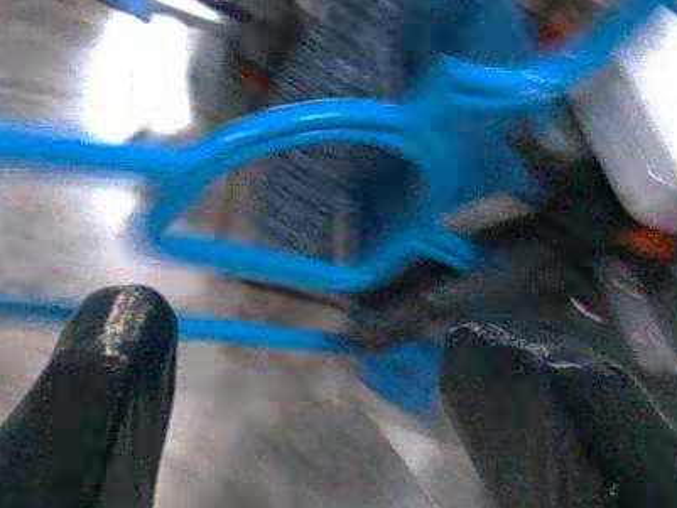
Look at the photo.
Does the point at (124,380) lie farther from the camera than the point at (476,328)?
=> Nope
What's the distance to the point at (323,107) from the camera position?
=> About 21.1 cm
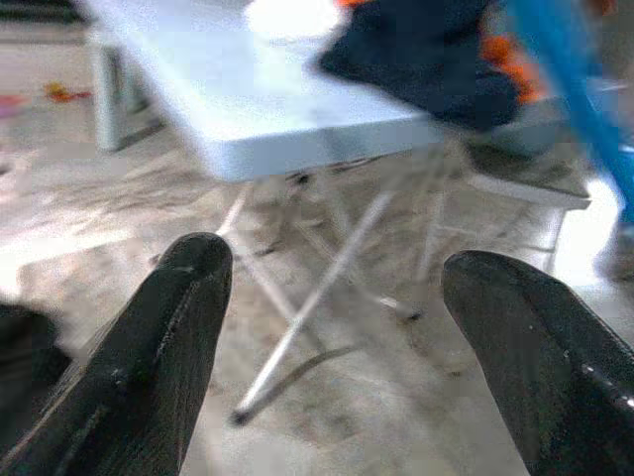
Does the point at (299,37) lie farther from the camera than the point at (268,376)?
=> Nope
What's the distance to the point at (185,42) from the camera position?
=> About 46.1 cm
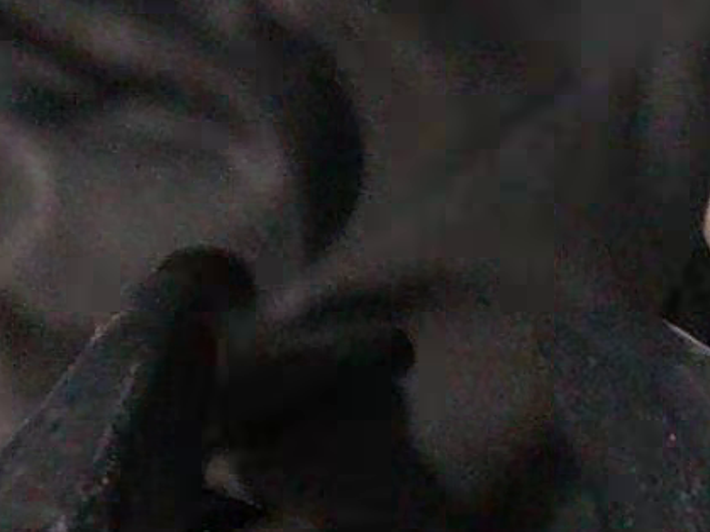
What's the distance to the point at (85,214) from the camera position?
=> About 11.1 cm
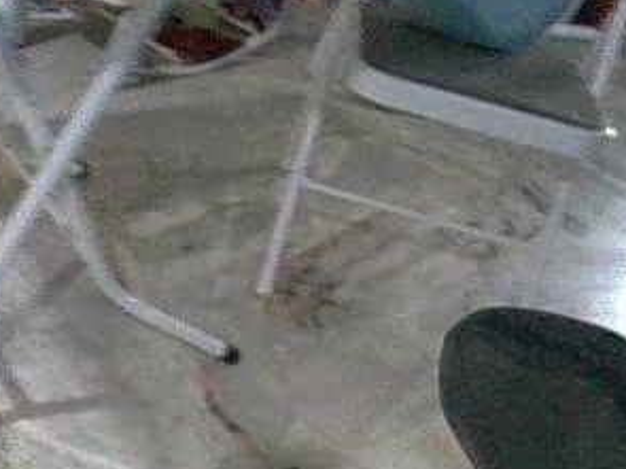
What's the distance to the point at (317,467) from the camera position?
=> About 109.8 cm
